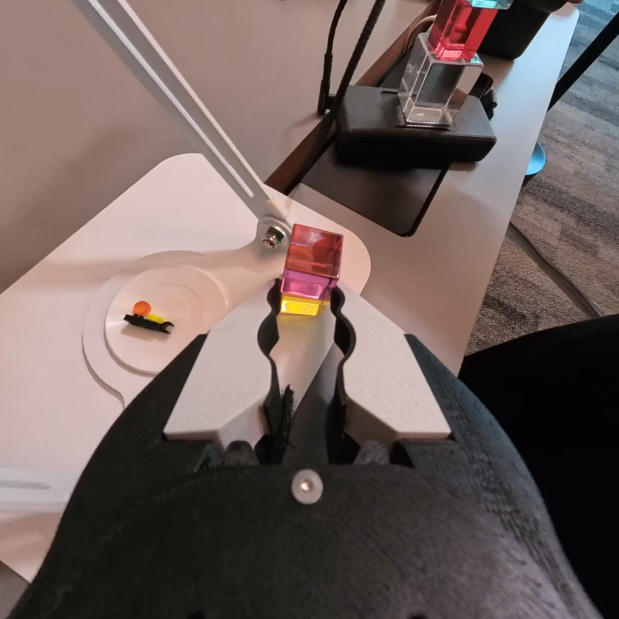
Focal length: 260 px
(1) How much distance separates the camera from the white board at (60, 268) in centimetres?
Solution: 15.0
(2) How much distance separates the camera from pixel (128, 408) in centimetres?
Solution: 6.9
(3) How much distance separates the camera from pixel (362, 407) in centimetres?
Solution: 6.9
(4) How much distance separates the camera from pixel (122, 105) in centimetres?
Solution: 20.5
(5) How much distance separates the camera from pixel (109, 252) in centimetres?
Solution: 15.7
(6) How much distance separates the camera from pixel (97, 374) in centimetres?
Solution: 12.9
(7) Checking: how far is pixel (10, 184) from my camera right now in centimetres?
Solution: 16.9
